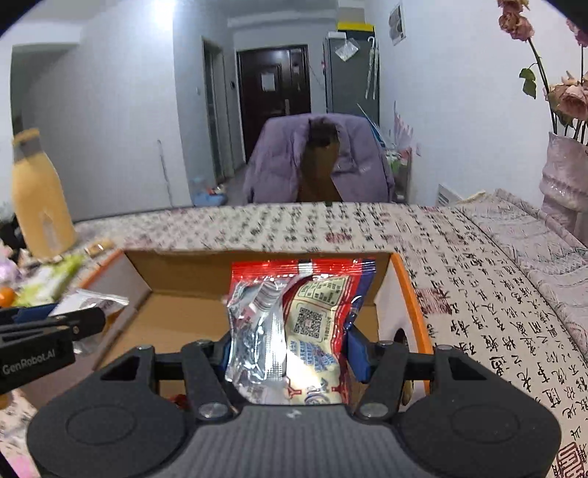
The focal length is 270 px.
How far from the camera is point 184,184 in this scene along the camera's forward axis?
2.546m

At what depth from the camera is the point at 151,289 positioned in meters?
0.329

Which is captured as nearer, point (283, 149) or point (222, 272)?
point (222, 272)

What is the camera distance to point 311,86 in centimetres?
374.1

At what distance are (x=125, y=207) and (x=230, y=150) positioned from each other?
1.876m

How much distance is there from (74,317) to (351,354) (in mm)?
167

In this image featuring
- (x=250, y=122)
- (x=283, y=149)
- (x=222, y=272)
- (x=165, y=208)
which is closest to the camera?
(x=222, y=272)

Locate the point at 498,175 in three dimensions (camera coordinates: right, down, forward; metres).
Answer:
(0.754, -0.337, 0.769)

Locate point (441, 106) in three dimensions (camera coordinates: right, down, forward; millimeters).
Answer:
(785, -856, 1133)

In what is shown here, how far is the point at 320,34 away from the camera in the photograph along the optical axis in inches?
124.87

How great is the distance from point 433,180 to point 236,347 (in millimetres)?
1607

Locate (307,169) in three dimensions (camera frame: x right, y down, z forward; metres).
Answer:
(0.052, -0.394, 1.070)

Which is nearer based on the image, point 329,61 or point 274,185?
point 274,185

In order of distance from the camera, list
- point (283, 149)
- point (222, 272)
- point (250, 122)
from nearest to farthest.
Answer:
1. point (222, 272)
2. point (283, 149)
3. point (250, 122)

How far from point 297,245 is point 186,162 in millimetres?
2557

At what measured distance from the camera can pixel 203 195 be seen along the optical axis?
8.964ft

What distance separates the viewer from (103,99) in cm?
198.0

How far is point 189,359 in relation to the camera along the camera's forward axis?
80mm

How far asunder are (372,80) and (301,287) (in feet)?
9.769

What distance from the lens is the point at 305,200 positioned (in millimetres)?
1135

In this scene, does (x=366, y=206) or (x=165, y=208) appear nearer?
(x=366, y=206)

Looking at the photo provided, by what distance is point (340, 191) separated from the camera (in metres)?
1.050

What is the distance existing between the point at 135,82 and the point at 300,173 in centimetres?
234.9
